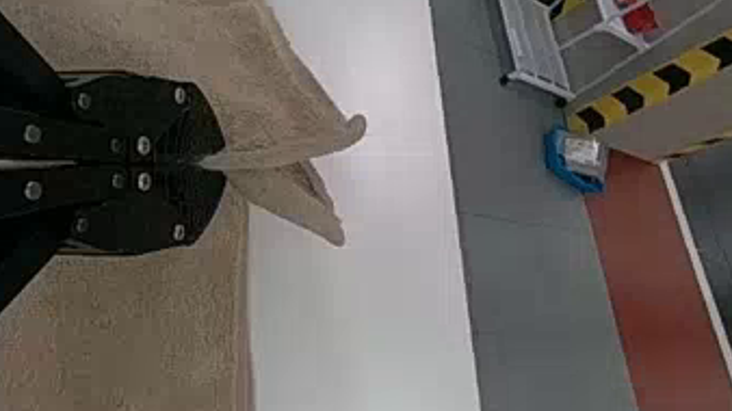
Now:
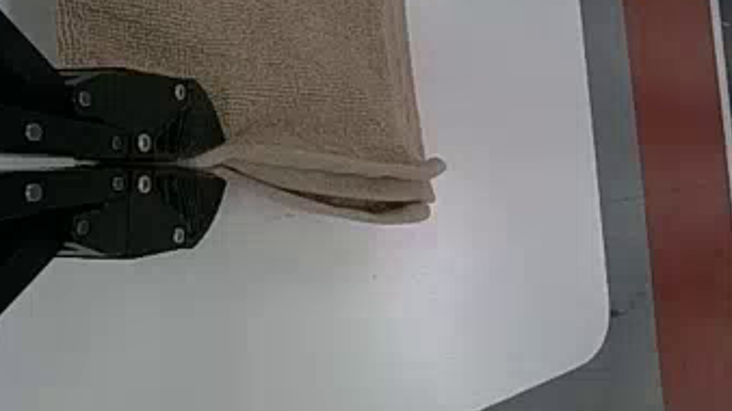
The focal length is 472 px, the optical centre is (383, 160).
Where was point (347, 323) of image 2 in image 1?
out of view
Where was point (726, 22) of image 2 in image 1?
[701, 249]
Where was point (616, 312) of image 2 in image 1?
out of view
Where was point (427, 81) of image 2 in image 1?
out of view
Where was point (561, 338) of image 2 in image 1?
out of view
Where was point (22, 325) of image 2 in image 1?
out of view
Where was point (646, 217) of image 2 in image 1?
out of view
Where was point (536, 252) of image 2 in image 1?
out of view
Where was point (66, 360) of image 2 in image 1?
out of view
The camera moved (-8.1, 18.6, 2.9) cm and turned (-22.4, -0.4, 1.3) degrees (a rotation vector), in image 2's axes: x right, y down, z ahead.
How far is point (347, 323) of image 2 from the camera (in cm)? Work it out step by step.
Same point in image 1: out of view, so can't triangulate
Depth by eye ≈ 25.8 cm
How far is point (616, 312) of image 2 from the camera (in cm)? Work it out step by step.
Same point in image 1: out of view, so can't triangulate
Depth by eye ≈ 175.2 cm
